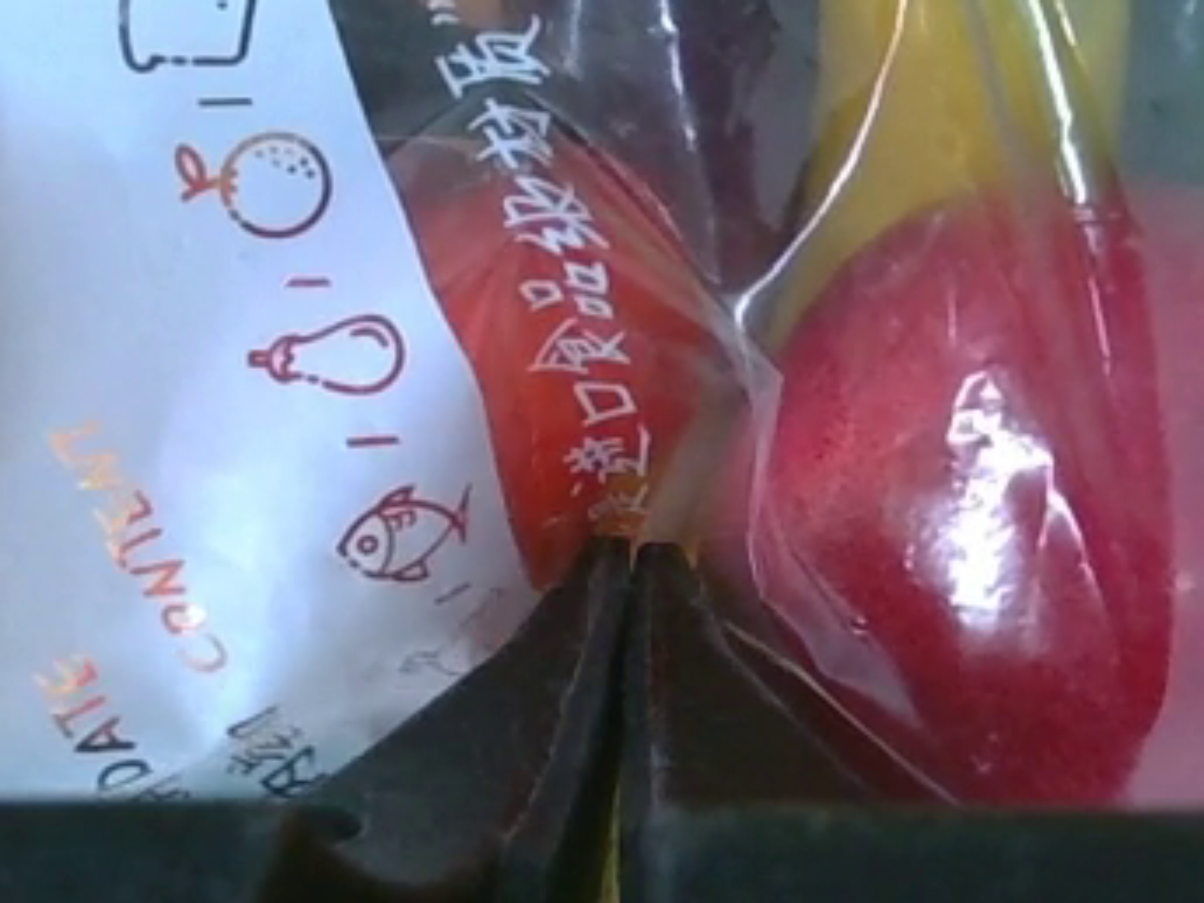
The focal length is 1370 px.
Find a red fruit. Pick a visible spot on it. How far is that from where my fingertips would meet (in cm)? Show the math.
Where the fingertips would meet: pixel (631, 577), depth ~ 14.9 cm
Red fruit: pixel (579, 320), depth ~ 12.6 cm
Forward = object depth - fingertip depth = 12.6 - 14.9 = -2.3 cm
Right of the fingertips ~ -0.4 cm
Down from the fingertips ~ -2.7 cm
Total distance = sqrt(forward**2 + right**2 + down**2) = sqrt((-2.3)**2 + (-0.4)**2 + (-2.7)**2) = 3.6 cm
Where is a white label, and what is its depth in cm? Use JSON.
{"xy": [113, 351], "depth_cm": 11.1}
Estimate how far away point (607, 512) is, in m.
0.132
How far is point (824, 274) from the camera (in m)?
0.136
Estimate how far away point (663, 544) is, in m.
0.137
